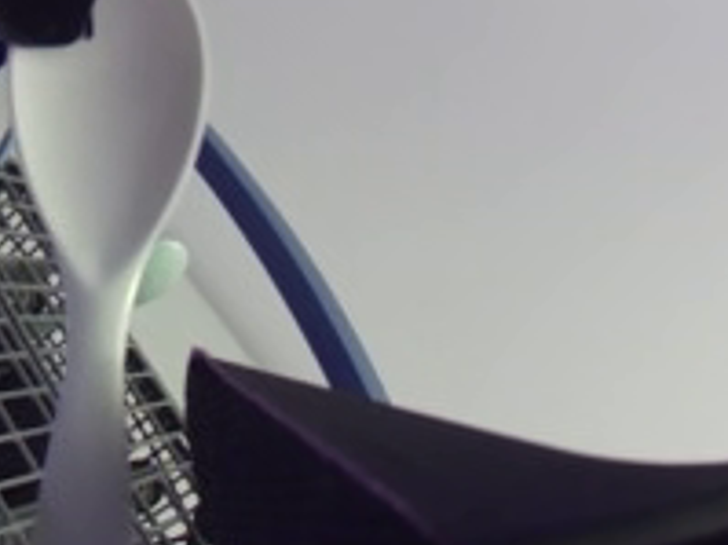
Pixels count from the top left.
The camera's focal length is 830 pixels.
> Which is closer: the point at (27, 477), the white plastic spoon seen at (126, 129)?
the white plastic spoon seen at (126, 129)
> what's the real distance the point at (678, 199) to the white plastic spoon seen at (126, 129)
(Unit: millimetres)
around 652 millimeters
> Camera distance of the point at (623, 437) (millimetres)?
around 707 millimeters
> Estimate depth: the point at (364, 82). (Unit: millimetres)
around 729 millimeters
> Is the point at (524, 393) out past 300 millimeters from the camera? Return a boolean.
true
